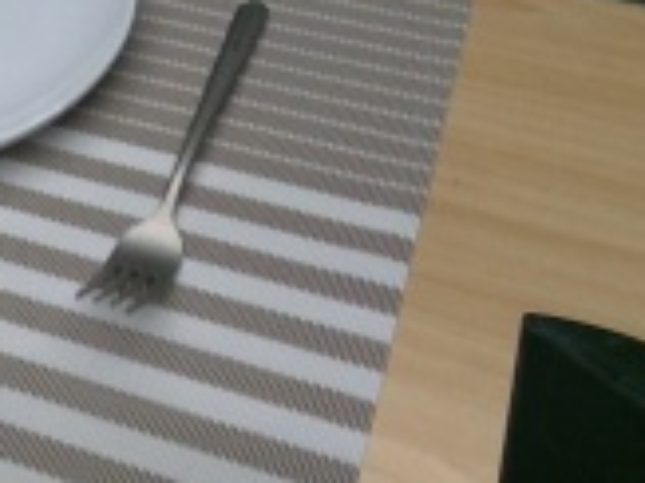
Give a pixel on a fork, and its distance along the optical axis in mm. (x=184, y=168), 317 millimeters
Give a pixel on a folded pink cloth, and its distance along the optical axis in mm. I can't answer that: there isn't a folded pink cloth in the photo.
